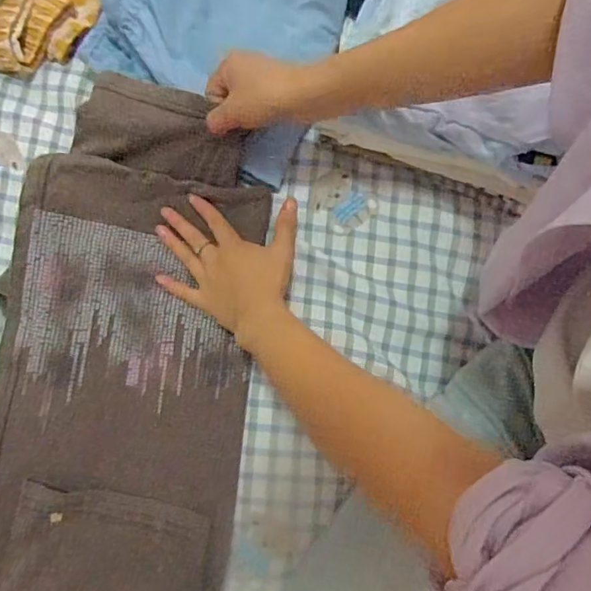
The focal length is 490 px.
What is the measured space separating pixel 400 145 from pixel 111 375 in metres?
0.301

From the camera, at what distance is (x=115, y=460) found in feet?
1.227

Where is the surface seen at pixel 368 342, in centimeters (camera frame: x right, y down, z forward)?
(6.3, 4.1, 42.9)

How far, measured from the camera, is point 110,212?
423 mm

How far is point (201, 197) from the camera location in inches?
17.01

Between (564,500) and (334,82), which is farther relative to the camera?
(334,82)

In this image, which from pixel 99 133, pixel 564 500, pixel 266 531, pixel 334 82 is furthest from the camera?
pixel 99 133

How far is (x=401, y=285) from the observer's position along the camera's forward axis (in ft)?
1.437

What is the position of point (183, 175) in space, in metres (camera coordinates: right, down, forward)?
(-0.098, -0.104, 0.429)

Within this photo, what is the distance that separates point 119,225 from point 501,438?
0.347 metres

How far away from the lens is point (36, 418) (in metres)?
0.372

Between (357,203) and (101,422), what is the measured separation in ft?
0.931

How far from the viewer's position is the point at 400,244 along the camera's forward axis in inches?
17.25

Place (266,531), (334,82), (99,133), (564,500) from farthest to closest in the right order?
(99,133), (266,531), (334,82), (564,500)

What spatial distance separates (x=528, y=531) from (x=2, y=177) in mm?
466

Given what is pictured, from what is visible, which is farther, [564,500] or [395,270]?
[395,270]

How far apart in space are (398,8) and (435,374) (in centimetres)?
29.6

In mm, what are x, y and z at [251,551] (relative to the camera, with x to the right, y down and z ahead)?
(-35, 201, 376)

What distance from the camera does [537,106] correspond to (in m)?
0.365

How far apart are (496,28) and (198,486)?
375 mm

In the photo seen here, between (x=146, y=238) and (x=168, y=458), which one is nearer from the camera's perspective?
(x=168, y=458)

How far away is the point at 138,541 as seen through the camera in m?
0.360

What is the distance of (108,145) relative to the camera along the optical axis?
0.425 metres
